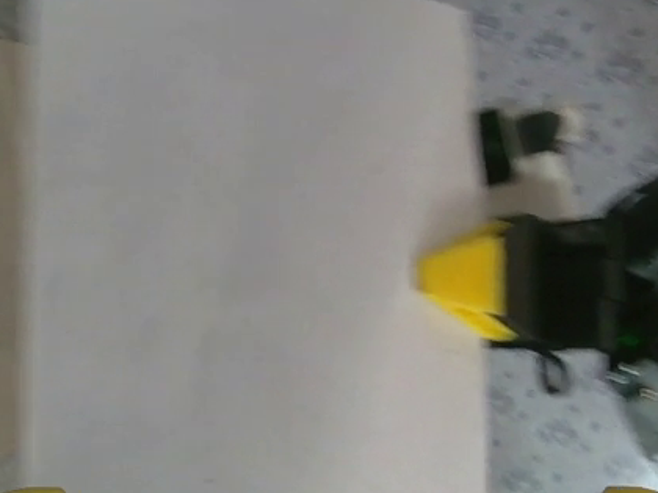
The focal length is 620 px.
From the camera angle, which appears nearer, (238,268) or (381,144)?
(238,268)

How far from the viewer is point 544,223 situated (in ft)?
1.014

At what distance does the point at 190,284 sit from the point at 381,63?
136 mm

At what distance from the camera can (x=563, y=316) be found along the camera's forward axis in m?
0.296

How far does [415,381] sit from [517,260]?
7.3 cm

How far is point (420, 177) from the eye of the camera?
0.920 ft

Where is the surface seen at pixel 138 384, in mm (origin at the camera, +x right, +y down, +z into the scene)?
(-65, 47, 206)

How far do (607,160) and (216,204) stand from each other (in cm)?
62.3

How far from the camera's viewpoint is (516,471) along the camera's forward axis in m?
0.779

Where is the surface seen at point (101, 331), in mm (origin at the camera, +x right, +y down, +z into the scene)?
(-79, 29, 211)

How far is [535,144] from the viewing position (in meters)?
0.320

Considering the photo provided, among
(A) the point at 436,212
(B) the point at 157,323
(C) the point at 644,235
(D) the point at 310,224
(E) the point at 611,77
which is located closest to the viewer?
(B) the point at 157,323

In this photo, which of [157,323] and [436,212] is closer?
[157,323]

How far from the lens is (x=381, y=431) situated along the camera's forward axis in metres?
0.244

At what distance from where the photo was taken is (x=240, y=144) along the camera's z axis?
247 millimetres

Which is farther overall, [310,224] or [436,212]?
[436,212]

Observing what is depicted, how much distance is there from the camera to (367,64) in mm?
281

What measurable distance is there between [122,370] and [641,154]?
682mm

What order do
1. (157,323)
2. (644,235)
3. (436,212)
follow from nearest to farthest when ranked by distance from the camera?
1. (157,323)
2. (436,212)
3. (644,235)

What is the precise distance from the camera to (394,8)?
297 mm

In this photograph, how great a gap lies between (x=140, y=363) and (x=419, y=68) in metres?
0.185

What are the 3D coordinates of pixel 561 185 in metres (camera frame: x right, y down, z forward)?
(0.121, -0.031, 0.322)
